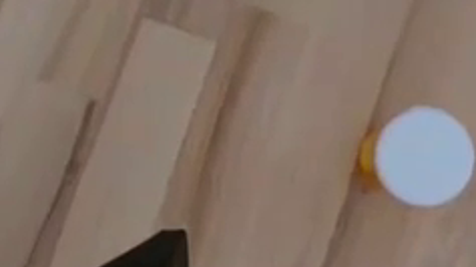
Locate a white cap with one point.
(422, 159)
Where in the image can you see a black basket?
I can't find the black basket in this picture.
